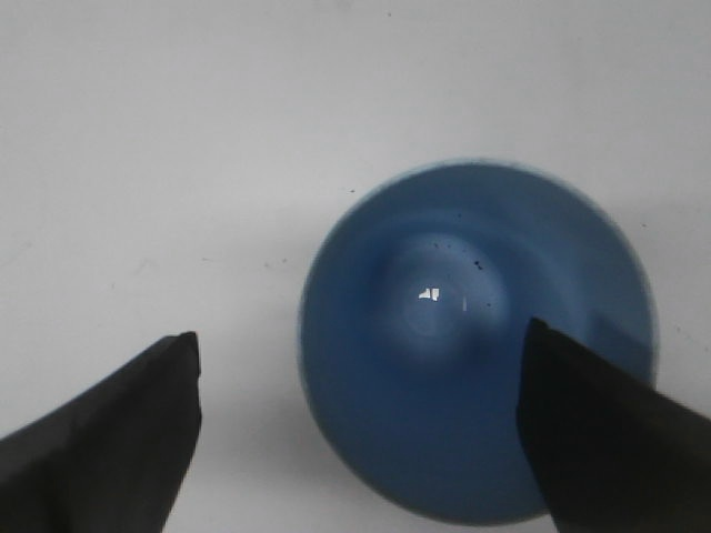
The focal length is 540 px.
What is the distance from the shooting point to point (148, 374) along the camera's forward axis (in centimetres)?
9.0

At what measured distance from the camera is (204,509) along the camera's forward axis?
19.2cm

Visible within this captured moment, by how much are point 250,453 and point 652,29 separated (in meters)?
0.207

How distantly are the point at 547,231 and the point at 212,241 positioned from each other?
0.376 feet

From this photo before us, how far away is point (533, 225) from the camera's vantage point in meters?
0.146

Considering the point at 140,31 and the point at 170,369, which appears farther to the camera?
the point at 140,31

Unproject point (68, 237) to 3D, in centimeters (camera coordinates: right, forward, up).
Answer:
(-10.3, 19.7, 0.2)

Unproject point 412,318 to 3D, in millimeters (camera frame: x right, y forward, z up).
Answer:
(20, 191, -27)

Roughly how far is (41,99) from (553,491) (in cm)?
20.5

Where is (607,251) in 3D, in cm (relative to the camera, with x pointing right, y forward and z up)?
(6.0, 13.1, -0.2)

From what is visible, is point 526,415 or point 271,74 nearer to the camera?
point 526,415

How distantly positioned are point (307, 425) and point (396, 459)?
0.070 m

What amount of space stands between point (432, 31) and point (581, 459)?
0.156m

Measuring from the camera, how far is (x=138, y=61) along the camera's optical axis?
19.9 centimetres

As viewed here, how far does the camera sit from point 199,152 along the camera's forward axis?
198 mm

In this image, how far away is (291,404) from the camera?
19.3 centimetres

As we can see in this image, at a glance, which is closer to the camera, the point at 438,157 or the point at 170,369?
the point at 170,369

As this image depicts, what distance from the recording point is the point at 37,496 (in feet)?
0.208

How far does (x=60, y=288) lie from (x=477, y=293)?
14.8 centimetres

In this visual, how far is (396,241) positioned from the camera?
0.610 feet

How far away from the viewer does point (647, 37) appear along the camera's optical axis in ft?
0.643
